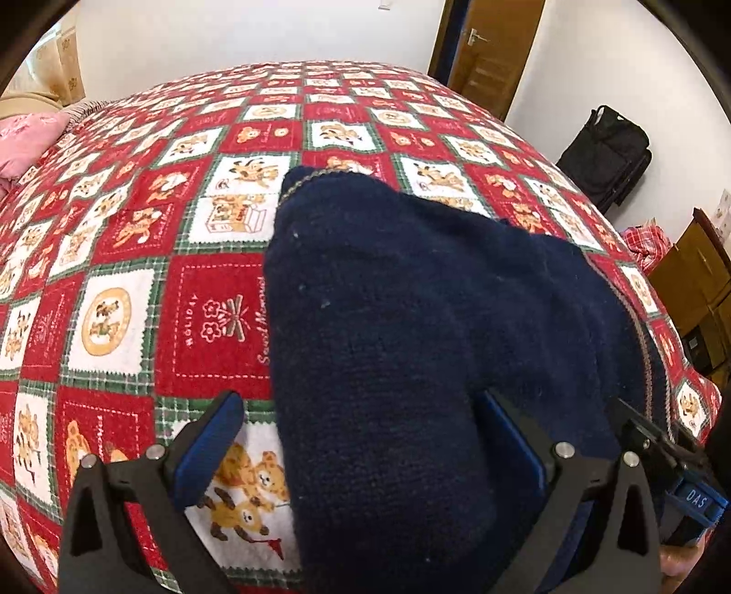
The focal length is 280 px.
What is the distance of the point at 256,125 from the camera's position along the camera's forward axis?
10.74 inches

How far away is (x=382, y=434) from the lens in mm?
76

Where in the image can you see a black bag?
(607, 156)

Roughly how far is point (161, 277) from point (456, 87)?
2.305 meters

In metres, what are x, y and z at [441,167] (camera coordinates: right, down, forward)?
(0.087, -0.150, 0.256)

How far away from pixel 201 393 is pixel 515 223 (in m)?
0.272

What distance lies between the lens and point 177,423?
100 mm

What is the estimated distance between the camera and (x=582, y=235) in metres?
0.239

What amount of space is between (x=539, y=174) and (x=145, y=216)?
0.475 m

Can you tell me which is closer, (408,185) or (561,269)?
(561,269)

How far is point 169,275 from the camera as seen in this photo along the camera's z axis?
0.141m

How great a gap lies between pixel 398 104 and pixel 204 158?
33.6cm

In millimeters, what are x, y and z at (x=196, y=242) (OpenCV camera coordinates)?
(-106, -44, 157)

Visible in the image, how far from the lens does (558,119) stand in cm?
149.1

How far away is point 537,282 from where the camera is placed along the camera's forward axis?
0.504ft

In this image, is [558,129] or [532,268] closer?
[532,268]

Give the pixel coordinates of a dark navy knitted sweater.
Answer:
(411,329)

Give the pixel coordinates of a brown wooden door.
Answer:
[494,50]

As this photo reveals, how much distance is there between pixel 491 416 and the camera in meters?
0.093

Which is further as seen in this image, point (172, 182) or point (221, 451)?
point (172, 182)
